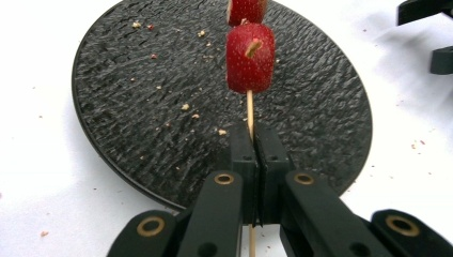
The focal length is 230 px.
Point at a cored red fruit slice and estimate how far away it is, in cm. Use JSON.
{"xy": [250, 42], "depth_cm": 9.3}
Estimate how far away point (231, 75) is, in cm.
9.9
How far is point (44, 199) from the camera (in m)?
0.118
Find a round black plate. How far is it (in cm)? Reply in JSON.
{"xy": [160, 147], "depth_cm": 13.0}
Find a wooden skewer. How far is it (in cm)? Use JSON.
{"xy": [250, 107], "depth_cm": 10.3}
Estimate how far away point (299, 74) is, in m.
0.194
